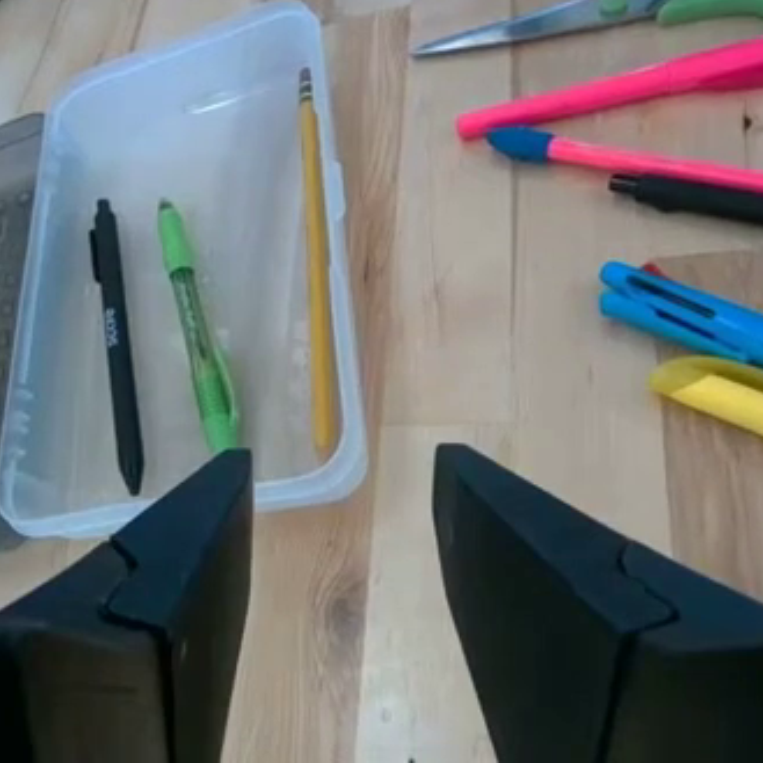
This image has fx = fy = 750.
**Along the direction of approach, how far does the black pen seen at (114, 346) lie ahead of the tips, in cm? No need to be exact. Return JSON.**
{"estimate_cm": 19}

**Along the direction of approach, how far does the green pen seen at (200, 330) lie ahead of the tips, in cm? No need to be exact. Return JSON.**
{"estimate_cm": 18}

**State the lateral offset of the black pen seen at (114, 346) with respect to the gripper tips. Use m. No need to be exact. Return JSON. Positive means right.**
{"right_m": -0.08}

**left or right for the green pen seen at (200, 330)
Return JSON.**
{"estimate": "left"}

